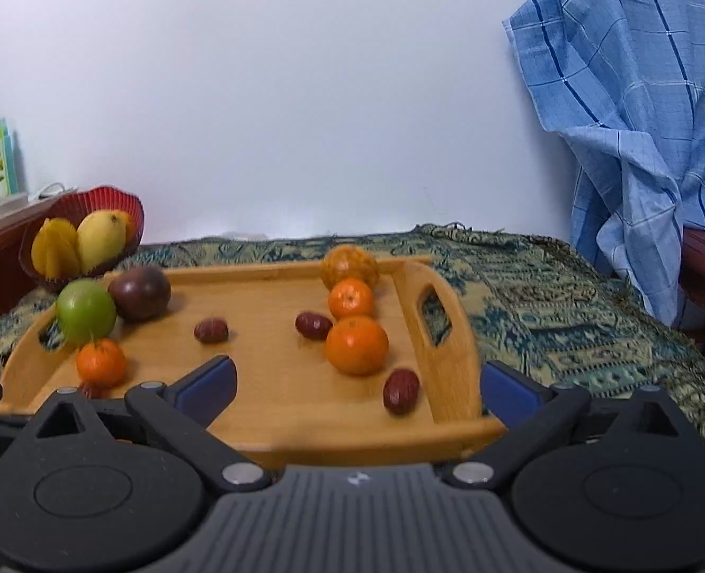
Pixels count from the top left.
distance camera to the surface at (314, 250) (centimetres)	54.0
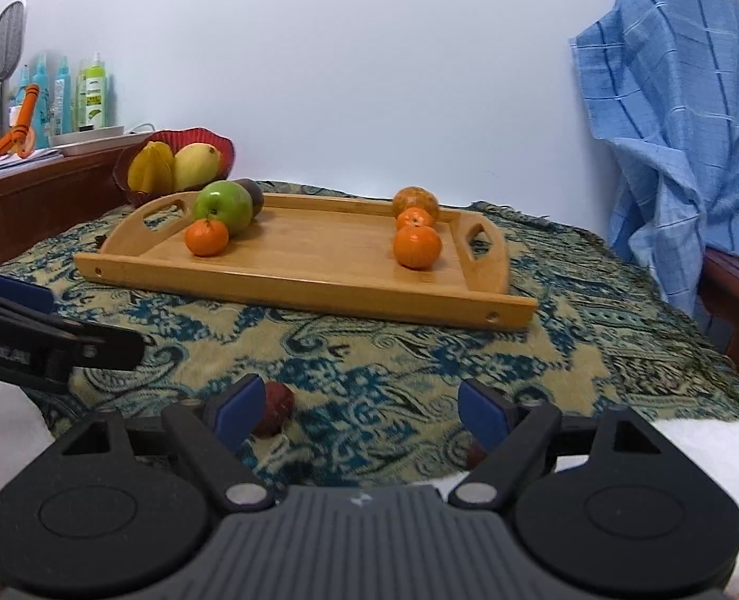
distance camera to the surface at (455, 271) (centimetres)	33.5
